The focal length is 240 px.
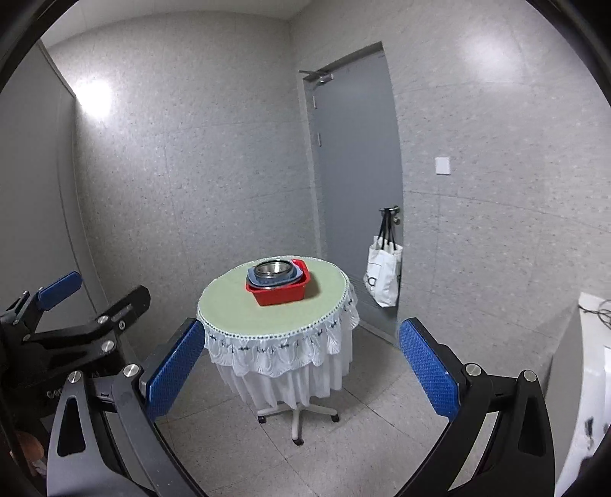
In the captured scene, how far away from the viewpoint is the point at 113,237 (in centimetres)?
115.9

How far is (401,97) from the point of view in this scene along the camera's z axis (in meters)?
1.007

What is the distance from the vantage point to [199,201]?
1.462 m

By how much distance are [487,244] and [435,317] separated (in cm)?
57.3

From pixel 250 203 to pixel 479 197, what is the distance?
1.469 metres

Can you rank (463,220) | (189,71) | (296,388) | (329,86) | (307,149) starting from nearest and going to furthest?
(296,388) → (463,220) → (189,71) → (329,86) → (307,149)

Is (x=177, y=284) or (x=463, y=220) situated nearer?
(x=463, y=220)

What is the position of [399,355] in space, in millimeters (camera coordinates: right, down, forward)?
(718, 762, 1521)

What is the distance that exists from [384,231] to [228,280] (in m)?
0.993

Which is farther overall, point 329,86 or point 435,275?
point 329,86

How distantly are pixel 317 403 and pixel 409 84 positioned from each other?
6.312 ft

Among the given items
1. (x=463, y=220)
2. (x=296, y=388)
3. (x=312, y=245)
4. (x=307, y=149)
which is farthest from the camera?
(x=312, y=245)

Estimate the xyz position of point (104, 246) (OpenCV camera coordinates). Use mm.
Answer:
(-1272, -41, 1123)

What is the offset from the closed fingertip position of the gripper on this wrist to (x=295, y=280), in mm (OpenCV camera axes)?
(-24, 59, 688)

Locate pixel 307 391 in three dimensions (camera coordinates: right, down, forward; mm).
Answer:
(23, 531, 790)

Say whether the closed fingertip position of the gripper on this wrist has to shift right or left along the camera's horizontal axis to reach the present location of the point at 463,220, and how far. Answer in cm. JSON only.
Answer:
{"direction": "right", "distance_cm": 80.2}

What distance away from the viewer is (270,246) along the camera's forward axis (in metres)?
1.868

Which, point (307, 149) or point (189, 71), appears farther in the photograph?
point (307, 149)

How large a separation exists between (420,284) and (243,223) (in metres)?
1.280

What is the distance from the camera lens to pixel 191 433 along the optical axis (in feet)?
3.336

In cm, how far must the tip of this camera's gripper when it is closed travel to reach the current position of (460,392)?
9.1

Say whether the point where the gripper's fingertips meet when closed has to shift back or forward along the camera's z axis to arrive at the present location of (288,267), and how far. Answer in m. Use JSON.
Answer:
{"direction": "forward", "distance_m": 0.716}

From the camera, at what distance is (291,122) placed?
1.698 metres

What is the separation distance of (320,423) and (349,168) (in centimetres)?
168.1

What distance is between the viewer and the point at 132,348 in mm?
1336

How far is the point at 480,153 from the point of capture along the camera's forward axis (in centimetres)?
78.2

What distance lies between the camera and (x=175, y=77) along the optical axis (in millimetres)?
1104
